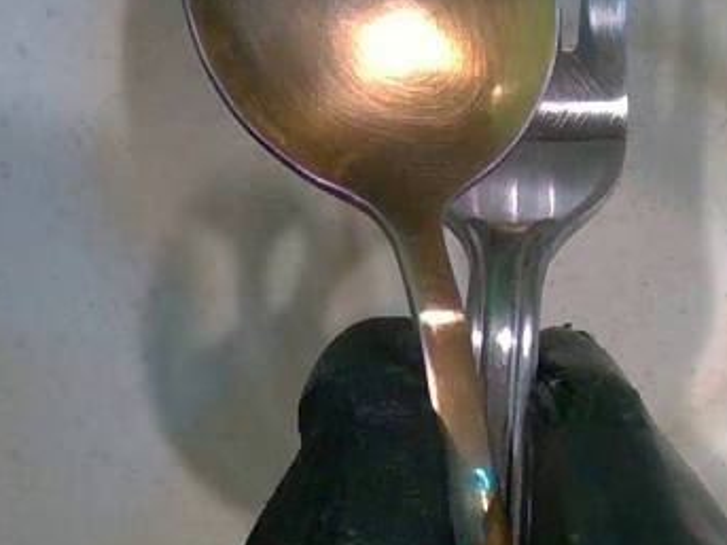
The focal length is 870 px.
Which of the spoon at x=369, y=11 and the surface at x=386, y=452 is at the front, depth-wise? -> the surface at x=386, y=452
Work out how far the surface at x=490, y=134 is from the camera's viewpoint. (in cm) Don't use digits. -> ten centimetres
Depth check: which is nearer the camera, the surface at x=352, y=531 or the fork at x=573, y=107? -> the surface at x=352, y=531
How far away does the surface at x=68, y=217 sit from the point where this was shot? (in cm) Don't use digits. -> thirteen centimetres
Depth of the surface at x=520, y=448 from the viewer? (in cm) Don't use digits. -> eight centimetres
distance camera the surface at x=350, y=164
(in cm) Don't use digits. -> ten centimetres
